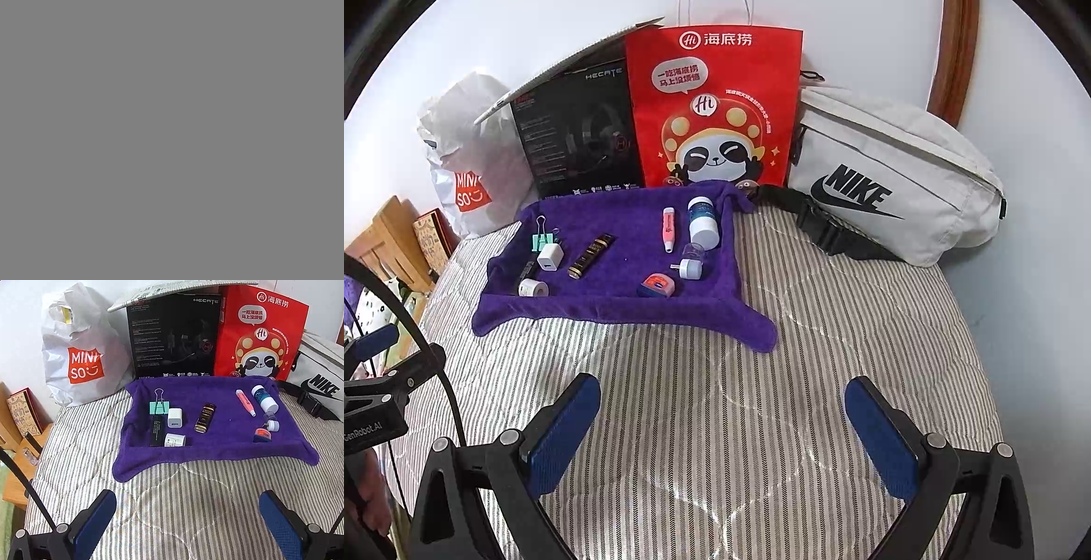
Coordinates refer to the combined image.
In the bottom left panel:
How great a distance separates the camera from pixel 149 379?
0.41 meters

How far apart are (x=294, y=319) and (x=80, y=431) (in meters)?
0.58

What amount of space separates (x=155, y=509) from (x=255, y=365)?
1.340 ft

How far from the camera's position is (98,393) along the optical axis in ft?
1.33

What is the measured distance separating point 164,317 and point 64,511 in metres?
0.43

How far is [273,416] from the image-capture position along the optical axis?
12.54 inches

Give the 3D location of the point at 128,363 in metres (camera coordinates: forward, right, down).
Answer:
(0.427, -0.114, -0.150)

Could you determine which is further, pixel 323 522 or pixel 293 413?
pixel 293 413

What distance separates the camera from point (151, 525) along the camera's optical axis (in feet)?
0.70

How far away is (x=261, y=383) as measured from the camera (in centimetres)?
39.8

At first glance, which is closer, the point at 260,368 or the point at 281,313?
the point at 281,313

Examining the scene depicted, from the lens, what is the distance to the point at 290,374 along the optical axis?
421 millimetres

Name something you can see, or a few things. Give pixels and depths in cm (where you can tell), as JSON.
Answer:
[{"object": "black Hecate box", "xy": [175, 336], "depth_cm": 37.5}, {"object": "white Nike pouch", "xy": [331, 377]}, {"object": "white Miniso bag", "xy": [78, 350], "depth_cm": 31.1}, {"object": "purple towel", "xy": [219, 449], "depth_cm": 26.3}, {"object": "striped bedcover", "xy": [176, 528], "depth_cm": 21.1}, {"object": "red panda bag", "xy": [261, 333], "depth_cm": 34.6}]

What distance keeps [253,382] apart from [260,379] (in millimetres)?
23

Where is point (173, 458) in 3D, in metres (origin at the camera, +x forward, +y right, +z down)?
(0.278, 0.002, 0.062)

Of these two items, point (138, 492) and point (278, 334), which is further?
point (278, 334)

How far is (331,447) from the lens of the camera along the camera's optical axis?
28.4 cm

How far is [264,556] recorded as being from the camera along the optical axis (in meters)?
0.16
